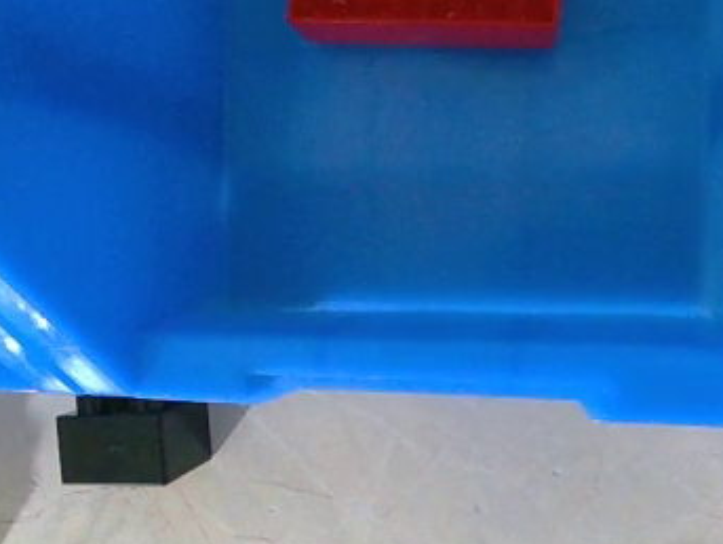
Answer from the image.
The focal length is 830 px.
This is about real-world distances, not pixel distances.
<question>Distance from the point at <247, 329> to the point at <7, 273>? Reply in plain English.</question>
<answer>~58 mm</answer>
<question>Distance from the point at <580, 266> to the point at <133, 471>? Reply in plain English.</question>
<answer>~127 mm</answer>
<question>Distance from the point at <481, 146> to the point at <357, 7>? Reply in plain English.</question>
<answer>~47 mm</answer>
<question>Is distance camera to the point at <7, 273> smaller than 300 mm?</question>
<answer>Yep</answer>
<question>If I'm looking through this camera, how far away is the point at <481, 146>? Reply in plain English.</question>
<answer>The camera is 219 mm from the point at <481, 146>.</answer>
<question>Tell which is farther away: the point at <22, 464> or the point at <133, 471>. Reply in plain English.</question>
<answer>The point at <22, 464> is further away.</answer>
